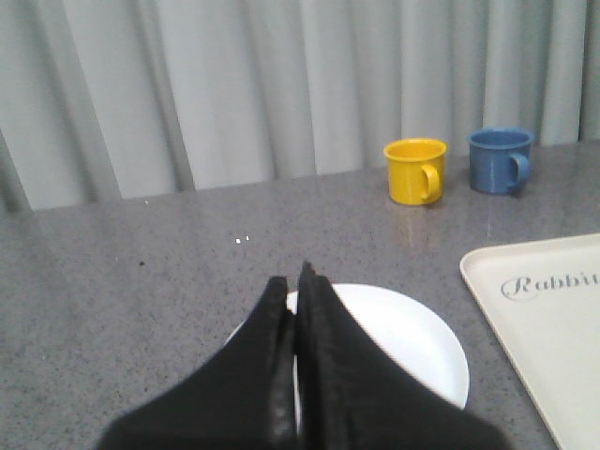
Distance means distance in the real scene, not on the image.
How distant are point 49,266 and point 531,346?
0.539 meters

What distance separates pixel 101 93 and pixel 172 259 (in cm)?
29.2

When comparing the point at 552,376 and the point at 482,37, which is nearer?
the point at 552,376

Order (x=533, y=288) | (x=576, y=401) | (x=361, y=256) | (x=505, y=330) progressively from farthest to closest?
(x=361, y=256), (x=533, y=288), (x=505, y=330), (x=576, y=401)

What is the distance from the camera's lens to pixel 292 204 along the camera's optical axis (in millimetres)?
647

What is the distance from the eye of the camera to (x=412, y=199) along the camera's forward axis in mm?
590

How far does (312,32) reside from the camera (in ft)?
2.091

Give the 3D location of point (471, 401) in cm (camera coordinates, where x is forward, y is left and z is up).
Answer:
(31.9, -11.7, -13.6)

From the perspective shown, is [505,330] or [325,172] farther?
[325,172]

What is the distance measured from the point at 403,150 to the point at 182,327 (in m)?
0.361

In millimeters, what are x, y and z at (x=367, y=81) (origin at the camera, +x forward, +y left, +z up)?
(688, -100, 184)

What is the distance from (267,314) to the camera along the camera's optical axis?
0.098 meters

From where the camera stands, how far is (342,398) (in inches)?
2.59

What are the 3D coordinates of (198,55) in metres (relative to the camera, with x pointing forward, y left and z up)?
(0.652, 0.145, 0.209)

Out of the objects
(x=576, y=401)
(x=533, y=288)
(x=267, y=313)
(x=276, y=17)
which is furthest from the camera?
(x=276, y=17)

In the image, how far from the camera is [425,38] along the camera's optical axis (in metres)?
0.648

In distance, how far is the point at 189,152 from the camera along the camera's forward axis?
718 millimetres

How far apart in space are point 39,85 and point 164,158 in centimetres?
19.9

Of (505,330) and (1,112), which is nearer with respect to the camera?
(505,330)

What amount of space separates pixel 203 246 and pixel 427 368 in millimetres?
321

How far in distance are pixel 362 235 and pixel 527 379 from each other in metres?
0.256

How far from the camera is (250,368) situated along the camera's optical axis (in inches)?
2.90

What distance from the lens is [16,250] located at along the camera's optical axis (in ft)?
2.077
